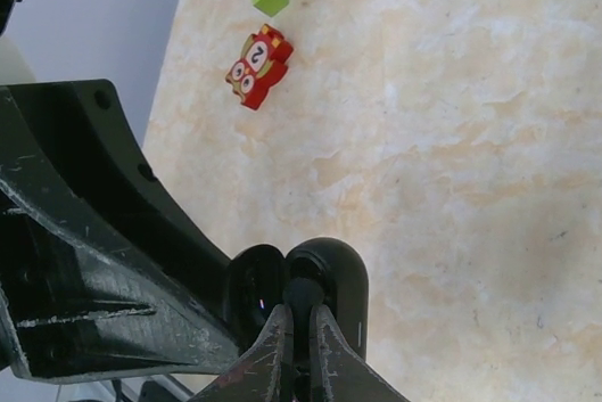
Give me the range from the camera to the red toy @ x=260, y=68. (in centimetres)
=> 45.9cm
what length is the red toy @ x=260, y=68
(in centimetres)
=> 6.9cm
